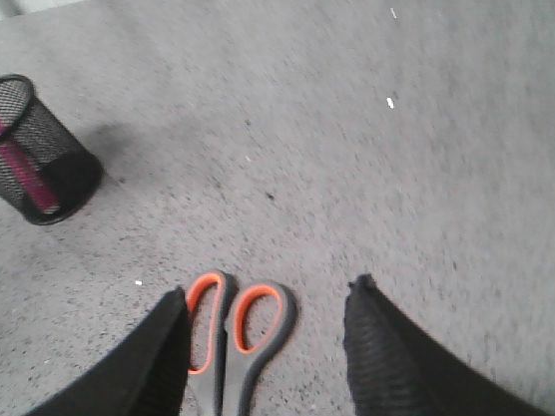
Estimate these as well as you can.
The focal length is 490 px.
| distance camera to pixel (181, 45) | 53.1 centimetres |
| pixel (48, 315) or pixel (317, 33) in front | pixel (48, 315) |
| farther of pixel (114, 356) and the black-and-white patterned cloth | not in this picture |
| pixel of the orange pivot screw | orange pivot screw not visible |
| distance from camera to the bin | 37.3 centimetres |
